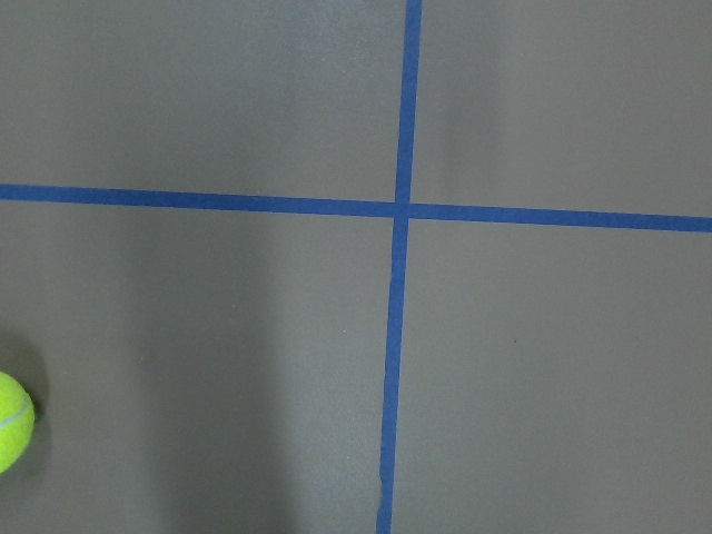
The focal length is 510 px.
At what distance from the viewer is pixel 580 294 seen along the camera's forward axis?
34.6 cm

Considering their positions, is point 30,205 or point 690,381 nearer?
point 30,205

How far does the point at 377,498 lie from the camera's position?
353 millimetres

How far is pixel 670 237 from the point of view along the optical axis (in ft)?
1.127

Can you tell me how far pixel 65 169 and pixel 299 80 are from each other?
0.161 m

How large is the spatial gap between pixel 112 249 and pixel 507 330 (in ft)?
0.874

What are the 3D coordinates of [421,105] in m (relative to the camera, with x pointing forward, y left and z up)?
(0.332, -0.042, 0.103)

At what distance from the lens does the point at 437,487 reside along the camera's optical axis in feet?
1.162

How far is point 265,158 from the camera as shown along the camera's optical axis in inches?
13.06

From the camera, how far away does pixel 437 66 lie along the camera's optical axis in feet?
1.082

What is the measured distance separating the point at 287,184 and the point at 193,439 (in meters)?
0.183

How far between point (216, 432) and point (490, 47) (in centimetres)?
31.1

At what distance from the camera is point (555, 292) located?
34.5 centimetres

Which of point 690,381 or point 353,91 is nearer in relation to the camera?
point 353,91

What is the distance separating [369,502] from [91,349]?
213 millimetres

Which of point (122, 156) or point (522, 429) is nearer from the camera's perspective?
point (122, 156)

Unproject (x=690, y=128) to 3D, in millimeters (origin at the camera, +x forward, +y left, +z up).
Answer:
(337, -220, 90)

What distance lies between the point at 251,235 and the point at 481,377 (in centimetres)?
18.1

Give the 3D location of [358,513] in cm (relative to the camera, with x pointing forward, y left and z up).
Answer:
(35.4, -0.2, -17.1)

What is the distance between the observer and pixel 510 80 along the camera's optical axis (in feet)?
1.089

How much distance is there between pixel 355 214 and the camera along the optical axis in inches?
13.24
